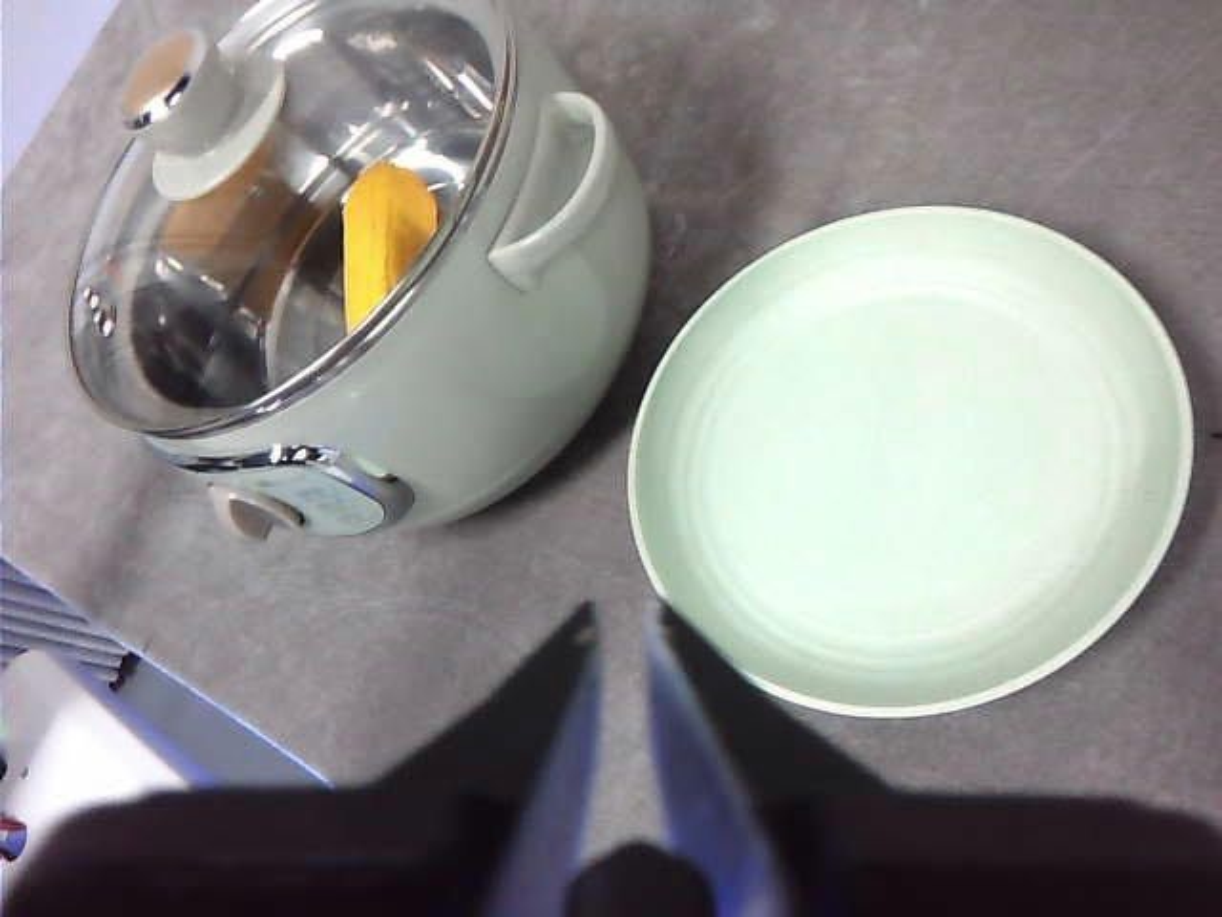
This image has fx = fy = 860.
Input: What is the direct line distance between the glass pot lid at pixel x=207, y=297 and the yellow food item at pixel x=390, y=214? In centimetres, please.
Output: Roughly 9.8 centimetres.
